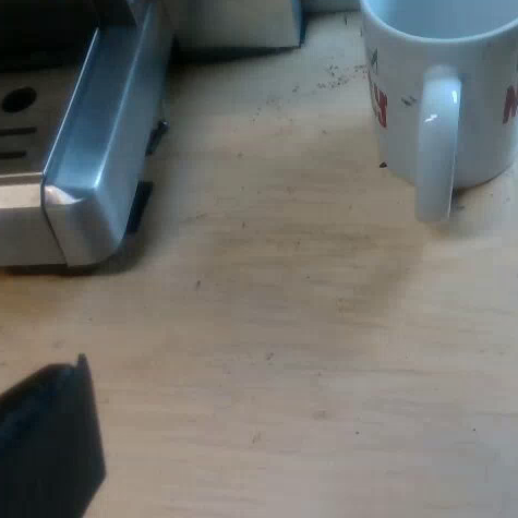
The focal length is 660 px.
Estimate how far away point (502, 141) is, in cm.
33.1
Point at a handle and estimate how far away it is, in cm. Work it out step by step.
Location: (441, 100)
Endpoints: (430, 221), (444, 67)
Apparent size = √((444 − 430)² + (221 − 67)²) = 155 px
Real size ≈ 6.8 cm
Distance = focal length × real size / apparent size = 660 × 6.8 / 155 = 29.0 cm
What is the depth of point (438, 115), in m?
0.27
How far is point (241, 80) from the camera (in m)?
0.42
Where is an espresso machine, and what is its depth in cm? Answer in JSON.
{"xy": [77, 62], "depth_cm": 36.0}
